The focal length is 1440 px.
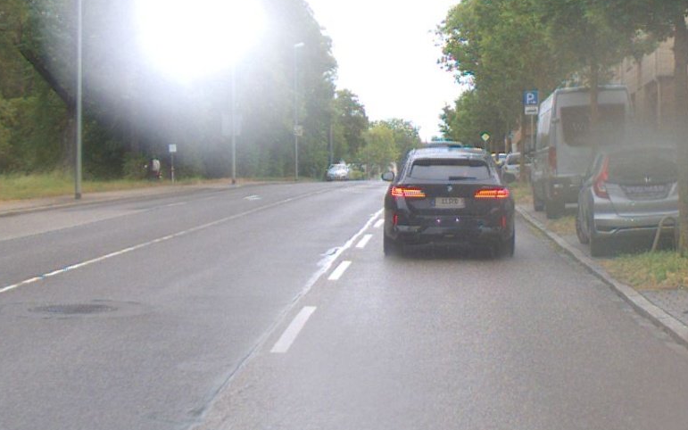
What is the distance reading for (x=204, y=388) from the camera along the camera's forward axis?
9.38m

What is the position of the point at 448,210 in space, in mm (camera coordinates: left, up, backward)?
(-1421, 58, -19571)

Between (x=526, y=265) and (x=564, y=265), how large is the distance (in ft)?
1.66

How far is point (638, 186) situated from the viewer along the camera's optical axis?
1983 centimetres

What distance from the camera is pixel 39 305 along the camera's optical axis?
1367cm

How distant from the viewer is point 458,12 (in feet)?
181

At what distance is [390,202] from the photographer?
64.7ft

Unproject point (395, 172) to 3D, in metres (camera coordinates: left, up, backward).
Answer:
(-0.81, 0.63, -22.60)

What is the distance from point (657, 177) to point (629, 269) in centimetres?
293

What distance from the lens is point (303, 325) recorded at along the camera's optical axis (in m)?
12.5

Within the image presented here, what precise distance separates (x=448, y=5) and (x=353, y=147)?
3870 centimetres

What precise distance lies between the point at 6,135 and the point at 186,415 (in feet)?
134

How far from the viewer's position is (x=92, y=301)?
566 inches

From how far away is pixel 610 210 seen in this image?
65.2 ft

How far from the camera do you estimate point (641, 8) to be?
17620 mm

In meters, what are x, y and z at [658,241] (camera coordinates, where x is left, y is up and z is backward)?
(-4.24, -0.35, -19.28)
